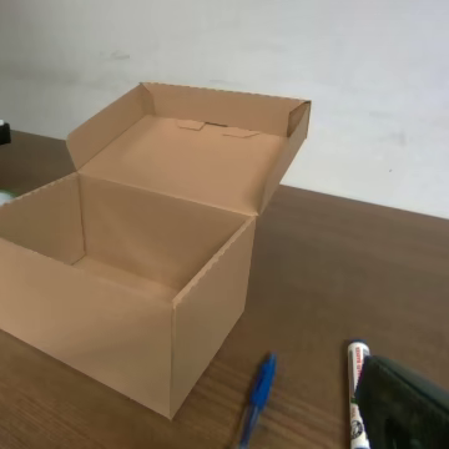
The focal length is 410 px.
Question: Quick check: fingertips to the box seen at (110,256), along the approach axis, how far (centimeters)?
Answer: 31.2 centimetres

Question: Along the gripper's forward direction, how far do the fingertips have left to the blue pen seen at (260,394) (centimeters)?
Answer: 14.0 centimetres

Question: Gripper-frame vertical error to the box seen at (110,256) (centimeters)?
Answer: 14.3 centimetres down

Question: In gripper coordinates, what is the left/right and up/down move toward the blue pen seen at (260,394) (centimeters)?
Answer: 6.6 centimetres to the right / 16.0 centimetres down

